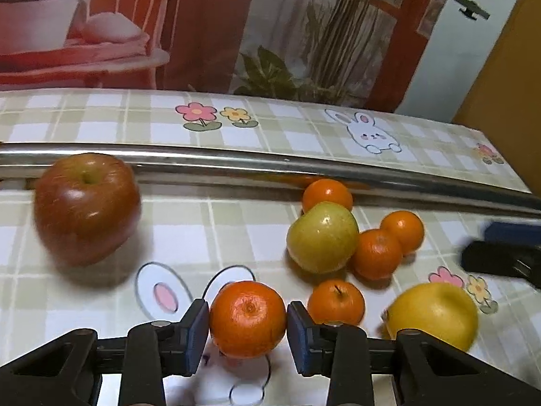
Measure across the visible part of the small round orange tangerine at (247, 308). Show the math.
True size ~ 3.4 cm
Edges: (247, 280), (247, 358)
Apparent size = 358 - 280 = 78 px
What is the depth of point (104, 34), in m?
0.466
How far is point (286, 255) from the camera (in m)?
0.259
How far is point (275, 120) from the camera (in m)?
0.391
